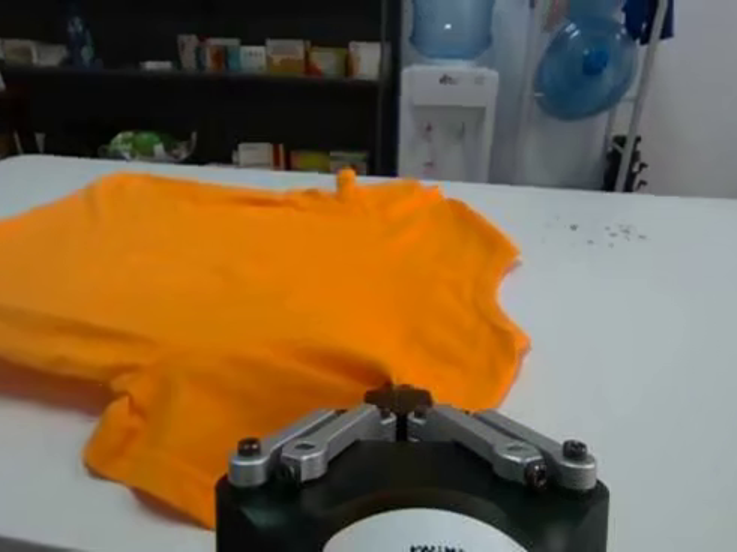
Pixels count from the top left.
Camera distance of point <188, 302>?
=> Approximately 38.1 cm
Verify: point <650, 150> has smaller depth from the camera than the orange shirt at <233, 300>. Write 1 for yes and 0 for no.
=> 0
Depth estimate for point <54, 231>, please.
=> Approximately 48.6 cm
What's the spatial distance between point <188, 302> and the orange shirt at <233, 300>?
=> Approximately 3.4 cm
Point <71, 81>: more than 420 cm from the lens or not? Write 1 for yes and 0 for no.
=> 0
